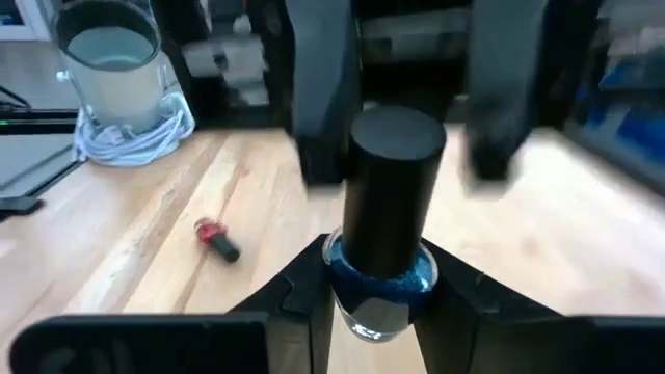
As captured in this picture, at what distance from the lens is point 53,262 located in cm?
29.0

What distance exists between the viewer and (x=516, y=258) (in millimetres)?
301

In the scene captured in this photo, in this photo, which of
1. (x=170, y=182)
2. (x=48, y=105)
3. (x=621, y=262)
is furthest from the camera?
(x=48, y=105)

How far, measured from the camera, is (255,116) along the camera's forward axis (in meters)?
0.145

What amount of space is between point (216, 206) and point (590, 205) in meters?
0.419

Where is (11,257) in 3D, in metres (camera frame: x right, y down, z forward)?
(-0.284, 0.060, 0.294)

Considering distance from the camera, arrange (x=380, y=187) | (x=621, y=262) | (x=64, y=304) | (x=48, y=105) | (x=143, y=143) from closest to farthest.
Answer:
(x=380, y=187) < (x=64, y=304) < (x=621, y=262) < (x=143, y=143) < (x=48, y=105)

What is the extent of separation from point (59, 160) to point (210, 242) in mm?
313

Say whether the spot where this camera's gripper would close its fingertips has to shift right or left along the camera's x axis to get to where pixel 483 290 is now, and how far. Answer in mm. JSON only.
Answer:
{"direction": "right", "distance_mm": 20}

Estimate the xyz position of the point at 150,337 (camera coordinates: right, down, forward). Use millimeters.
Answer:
(-20, 16, 36)

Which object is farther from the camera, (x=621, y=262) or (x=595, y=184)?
(x=595, y=184)

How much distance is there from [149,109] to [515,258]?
1.552 ft

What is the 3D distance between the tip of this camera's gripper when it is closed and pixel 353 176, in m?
0.048

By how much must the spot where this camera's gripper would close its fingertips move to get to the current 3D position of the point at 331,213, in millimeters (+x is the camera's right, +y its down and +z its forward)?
(-13, 8, 249)

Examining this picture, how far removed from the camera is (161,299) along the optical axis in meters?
0.256

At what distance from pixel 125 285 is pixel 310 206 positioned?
0.184m

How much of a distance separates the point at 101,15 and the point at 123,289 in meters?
0.332

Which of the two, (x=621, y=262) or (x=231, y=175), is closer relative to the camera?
(x=621, y=262)

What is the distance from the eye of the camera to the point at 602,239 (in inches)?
12.82

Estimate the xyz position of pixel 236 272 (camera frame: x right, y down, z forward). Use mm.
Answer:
(-82, 70, 282)

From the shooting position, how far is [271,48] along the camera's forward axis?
0.129 m

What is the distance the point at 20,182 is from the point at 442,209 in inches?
19.58

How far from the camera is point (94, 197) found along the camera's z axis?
1.241ft

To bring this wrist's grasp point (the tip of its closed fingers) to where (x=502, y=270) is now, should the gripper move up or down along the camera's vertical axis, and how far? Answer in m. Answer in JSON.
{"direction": "down", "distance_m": 0.052}

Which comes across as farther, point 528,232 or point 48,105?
point 48,105

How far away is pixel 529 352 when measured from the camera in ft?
0.151

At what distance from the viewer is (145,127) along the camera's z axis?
0.473 m
